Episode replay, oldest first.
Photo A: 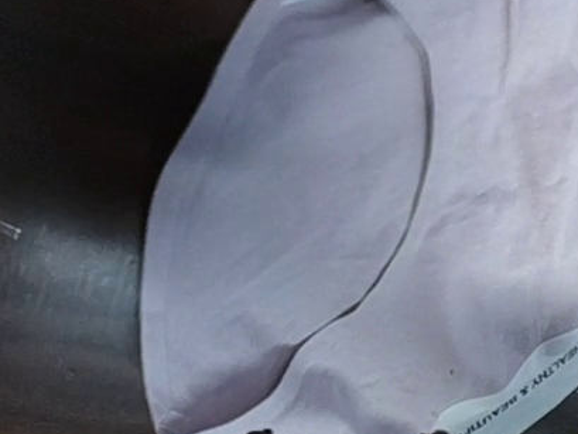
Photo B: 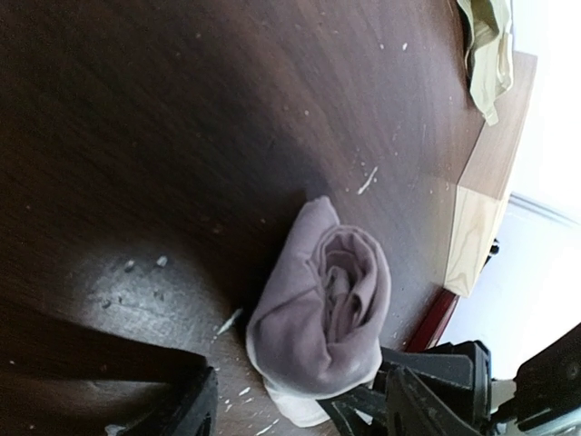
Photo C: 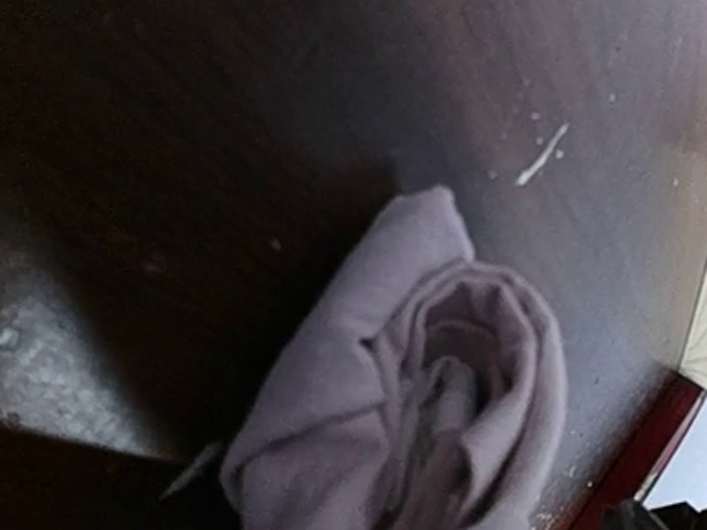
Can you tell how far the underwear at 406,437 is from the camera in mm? 74
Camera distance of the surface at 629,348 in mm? 250
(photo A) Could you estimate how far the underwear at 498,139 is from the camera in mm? 174
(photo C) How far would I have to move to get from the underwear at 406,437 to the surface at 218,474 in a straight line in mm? 29
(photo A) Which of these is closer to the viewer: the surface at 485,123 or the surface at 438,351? surface at 485,123
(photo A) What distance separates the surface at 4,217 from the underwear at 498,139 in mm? 180
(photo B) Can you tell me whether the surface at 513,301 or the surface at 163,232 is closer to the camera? surface at 163,232
